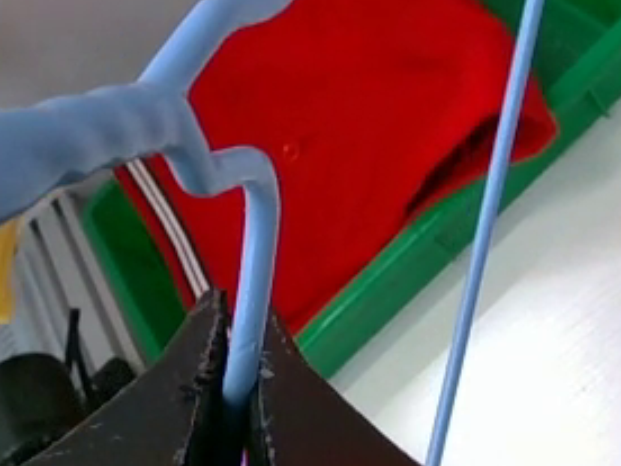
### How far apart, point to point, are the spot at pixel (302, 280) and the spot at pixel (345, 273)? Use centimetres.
About 3.4 cm, straight-line.

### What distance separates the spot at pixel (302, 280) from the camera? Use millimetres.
It's roughly 549 mm from the lens.

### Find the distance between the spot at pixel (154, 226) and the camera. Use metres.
It's roughly 0.628 m from the lens.

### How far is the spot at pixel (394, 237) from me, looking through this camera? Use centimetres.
It's roughly 51.0 cm from the lens.

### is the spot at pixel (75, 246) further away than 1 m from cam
no

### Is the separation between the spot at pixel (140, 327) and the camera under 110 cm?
yes

